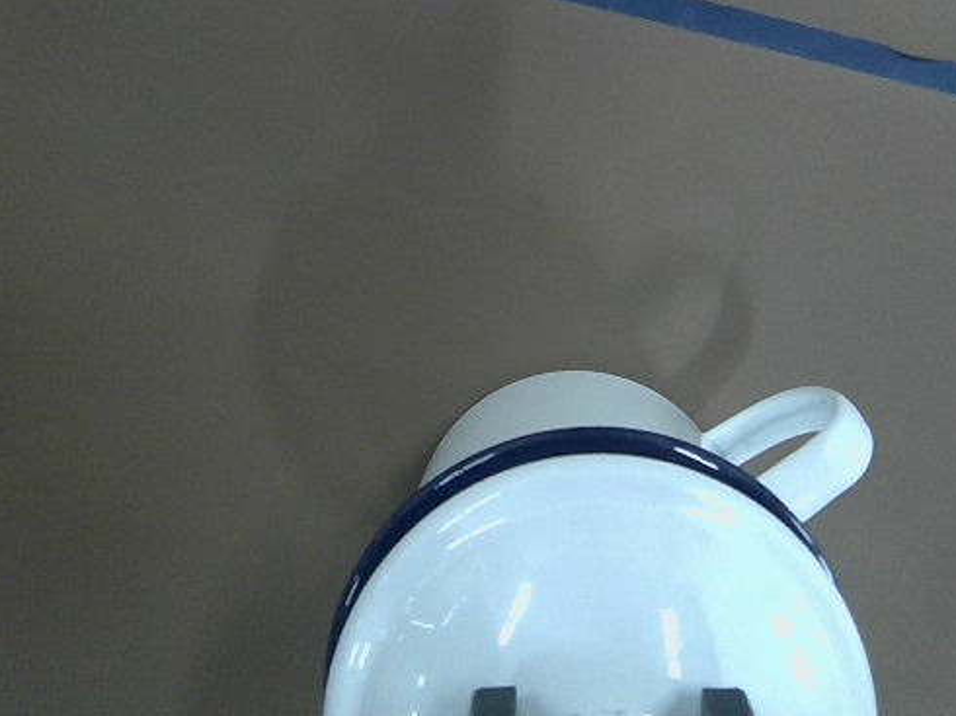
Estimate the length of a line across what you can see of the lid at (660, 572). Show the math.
Real size ≈ 9.3 cm
Endpoints: (358, 572), (828, 572)
Apparent size = 828 − 358 = 470 px
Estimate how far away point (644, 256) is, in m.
0.278
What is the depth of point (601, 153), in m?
0.276
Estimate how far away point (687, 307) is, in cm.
28.0
